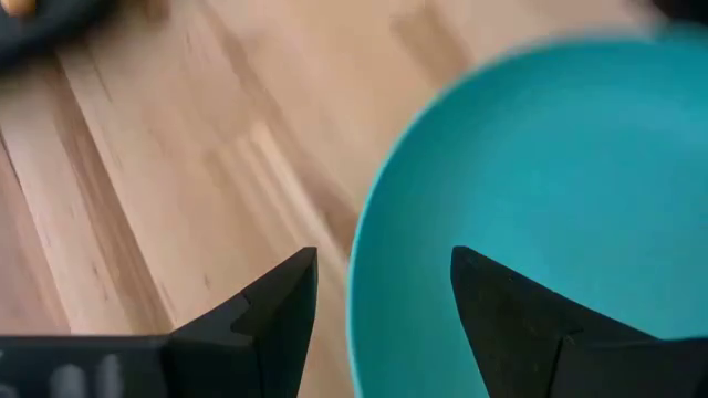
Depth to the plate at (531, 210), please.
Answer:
about 19 centimetres
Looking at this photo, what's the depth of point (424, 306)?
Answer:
about 16 centimetres
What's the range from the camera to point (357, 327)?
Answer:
about 14 centimetres
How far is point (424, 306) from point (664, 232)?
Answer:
about 13 centimetres
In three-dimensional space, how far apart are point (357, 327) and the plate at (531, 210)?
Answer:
about 11 centimetres
